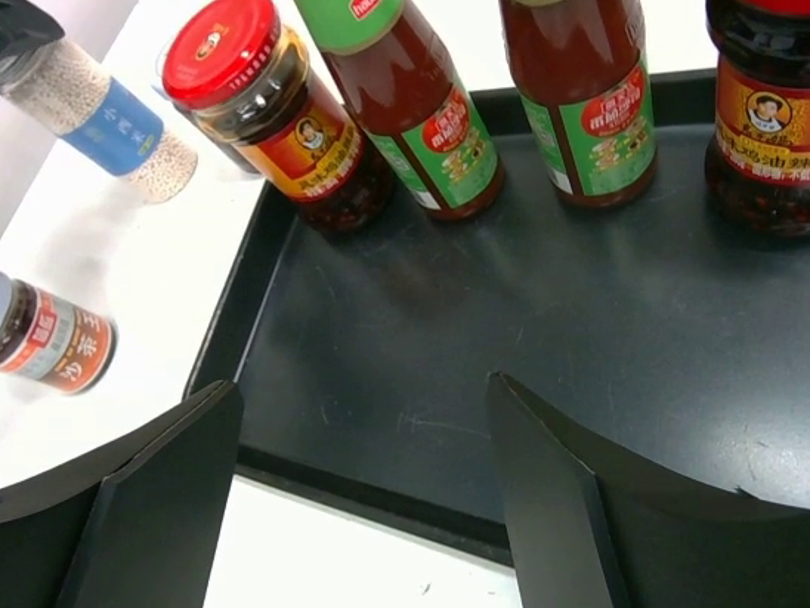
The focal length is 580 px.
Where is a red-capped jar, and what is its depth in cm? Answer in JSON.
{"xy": [237, 67], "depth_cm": 25.3}
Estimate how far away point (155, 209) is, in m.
0.476
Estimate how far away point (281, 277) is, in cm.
37.9
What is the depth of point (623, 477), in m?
0.082
